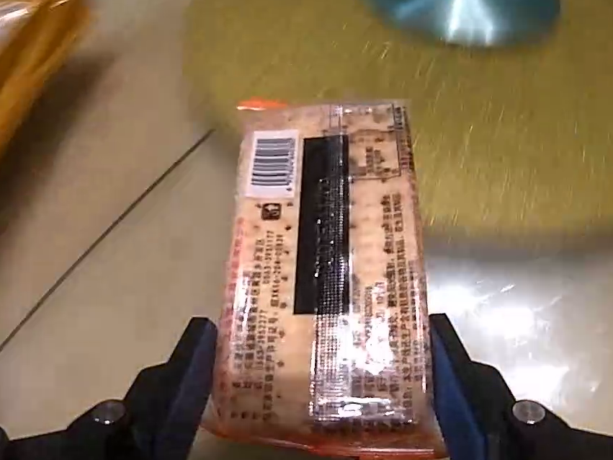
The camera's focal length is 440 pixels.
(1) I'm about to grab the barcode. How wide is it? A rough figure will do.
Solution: 14 millimeters
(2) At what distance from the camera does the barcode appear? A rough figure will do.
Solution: 136 millimeters
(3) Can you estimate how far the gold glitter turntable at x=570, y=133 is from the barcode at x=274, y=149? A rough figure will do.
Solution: 129 millimeters
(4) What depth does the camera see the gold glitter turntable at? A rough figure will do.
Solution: 168 millimeters
